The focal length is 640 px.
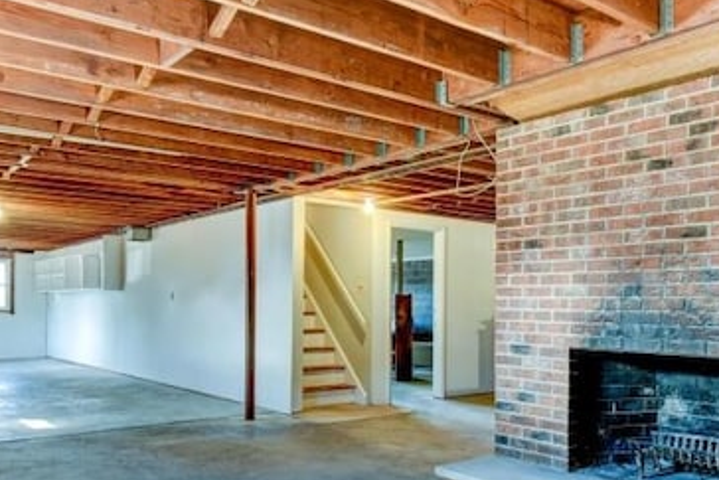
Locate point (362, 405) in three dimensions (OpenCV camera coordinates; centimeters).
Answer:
(3, 201, 764)

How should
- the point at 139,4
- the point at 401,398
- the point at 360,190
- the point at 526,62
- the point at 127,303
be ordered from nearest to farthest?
the point at 139,4
the point at 526,62
the point at 360,190
the point at 401,398
the point at 127,303

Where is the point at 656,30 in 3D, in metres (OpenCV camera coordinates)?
(1.28, -0.89, 2.95)

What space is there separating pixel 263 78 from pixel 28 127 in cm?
189

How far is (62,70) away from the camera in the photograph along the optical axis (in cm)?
331

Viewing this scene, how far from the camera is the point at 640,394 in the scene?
151 inches

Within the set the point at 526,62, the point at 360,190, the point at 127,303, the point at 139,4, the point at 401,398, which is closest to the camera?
the point at 139,4

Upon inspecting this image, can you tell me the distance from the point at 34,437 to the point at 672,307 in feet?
17.6

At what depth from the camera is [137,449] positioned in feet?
17.3

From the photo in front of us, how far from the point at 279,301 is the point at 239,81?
4.01 m

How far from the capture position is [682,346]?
3.15 metres

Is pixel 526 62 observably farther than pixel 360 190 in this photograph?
No

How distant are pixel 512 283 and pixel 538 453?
1014mm

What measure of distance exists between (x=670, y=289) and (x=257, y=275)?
5199 mm

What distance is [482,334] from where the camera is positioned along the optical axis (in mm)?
9238

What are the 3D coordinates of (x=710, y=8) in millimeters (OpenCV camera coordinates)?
(1437, -938, 2824)

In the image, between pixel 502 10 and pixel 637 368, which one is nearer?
pixel 502 10

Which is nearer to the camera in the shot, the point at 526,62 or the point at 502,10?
the point at 502,10

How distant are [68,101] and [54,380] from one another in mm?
7505

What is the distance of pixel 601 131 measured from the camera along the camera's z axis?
11.8ft

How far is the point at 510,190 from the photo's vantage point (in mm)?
4047

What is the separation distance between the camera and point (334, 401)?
773 centimetres

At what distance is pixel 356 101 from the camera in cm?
406
